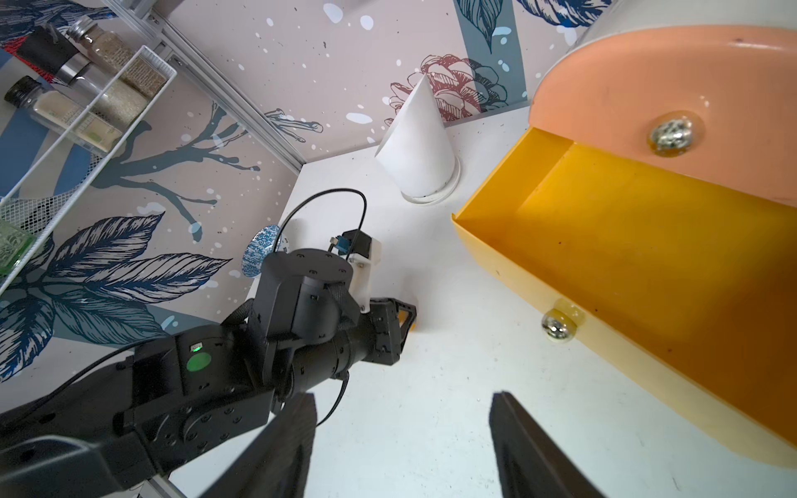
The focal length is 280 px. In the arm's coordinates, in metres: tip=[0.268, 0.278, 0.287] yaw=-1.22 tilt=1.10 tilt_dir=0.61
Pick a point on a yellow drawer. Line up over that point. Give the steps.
Yellow drawer: at (662, 256)
Going straight down, the gripper lands at: (519, 430)
Gap right in the image ≈ 0.147 m
Gap up in the image ≈ 0.109 m
Image right, in the arm's axes = (cos(yaw), sin(yaw)) = (cos(-1.22), sin(-1.22)) = (0.344, -0.939)
Image up, in the arm's axes = (-sin(yaw), cos(yaw)) = (0.939, 0.344)
Move = gap right * image right + gap up * image up = 0.147 * (0.344, -0.939) + 0.109 * (0.939, 0.344) = (0.153, -0.101) m
Goal = tip + move = (0.268, 0.278) + (0.153, -0.101) = (0.421, 0.177) m
Length of the move = sqrt(0.153^2 + (-0.101)^2) = 0.183 m
Lined up before moving (within 0.02 m)? 0.183 >= 0.02, so no
